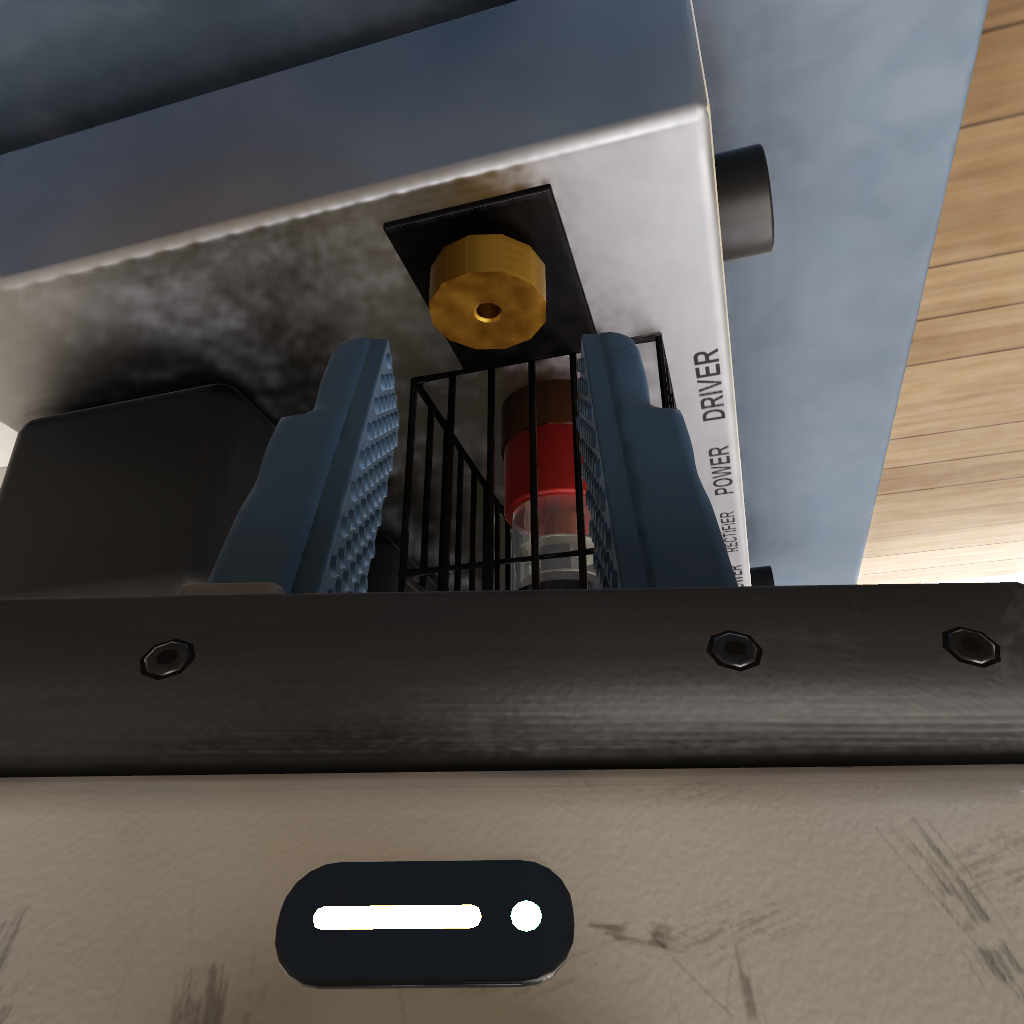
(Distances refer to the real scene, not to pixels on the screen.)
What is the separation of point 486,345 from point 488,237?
2.8 cm

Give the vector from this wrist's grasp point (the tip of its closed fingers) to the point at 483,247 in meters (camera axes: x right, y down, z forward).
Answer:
(-0.001, -0.033, 0.021)

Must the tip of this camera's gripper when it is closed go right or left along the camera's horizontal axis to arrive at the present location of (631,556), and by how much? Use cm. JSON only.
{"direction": "right", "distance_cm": 2.0}

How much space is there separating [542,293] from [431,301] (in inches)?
1.01

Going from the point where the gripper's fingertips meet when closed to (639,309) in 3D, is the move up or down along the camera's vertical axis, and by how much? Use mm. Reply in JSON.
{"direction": "up", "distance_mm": 28}

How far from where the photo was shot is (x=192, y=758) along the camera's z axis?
0.211ft

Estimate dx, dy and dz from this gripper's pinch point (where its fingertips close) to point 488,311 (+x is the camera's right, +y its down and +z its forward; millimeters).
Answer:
(-1, -22, 33)

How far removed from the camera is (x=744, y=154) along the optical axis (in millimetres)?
209

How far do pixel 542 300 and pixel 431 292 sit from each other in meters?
0.026

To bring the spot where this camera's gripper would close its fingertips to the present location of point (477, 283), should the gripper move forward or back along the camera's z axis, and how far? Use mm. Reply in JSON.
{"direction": "forward", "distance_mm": 21}

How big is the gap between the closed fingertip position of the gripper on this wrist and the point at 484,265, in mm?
34

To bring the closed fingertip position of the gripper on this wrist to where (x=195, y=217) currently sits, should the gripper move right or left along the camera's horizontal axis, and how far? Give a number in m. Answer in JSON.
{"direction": "left", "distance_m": 0.071}

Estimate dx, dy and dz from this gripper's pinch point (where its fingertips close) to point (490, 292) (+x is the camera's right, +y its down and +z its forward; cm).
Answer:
(0.0, -2.4, 2.4)

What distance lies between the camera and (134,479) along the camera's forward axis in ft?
0.753

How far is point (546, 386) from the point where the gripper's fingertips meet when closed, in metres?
0.083

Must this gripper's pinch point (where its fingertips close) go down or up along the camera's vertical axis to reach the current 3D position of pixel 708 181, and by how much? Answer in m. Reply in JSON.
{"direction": "up", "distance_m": 0.047}

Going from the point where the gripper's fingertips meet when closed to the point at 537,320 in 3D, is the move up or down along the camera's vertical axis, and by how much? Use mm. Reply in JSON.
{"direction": "up", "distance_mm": 20}

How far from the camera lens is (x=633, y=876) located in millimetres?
55

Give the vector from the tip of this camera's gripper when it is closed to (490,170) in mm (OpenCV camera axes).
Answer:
(0, -48, 14)

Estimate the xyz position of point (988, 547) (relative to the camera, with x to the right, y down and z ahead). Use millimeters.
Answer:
(1382, 103, 2366)
